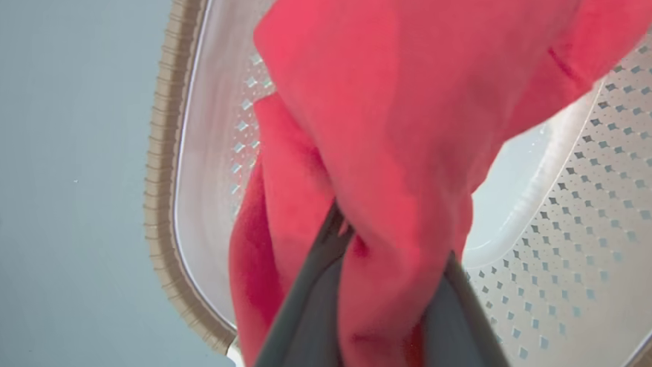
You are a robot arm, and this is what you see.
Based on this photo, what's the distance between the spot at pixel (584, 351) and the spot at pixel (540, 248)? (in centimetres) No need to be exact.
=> 8 centimetres
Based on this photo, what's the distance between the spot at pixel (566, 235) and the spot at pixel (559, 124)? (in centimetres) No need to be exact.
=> 8 centimetres
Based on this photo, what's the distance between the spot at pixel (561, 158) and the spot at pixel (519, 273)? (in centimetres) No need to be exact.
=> 9 centimetres
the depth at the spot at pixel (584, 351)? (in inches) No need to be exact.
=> 7 inches
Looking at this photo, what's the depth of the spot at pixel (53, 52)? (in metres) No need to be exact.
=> 0.38 metres
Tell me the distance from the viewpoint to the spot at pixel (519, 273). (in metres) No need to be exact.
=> 0.26 metres
